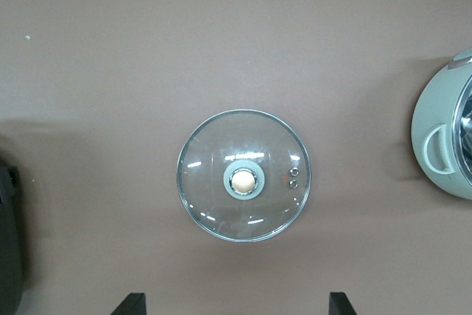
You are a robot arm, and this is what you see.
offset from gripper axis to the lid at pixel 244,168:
Left by 0.015 meters; up by 0.053 meters.
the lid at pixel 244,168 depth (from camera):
0.533 meters.
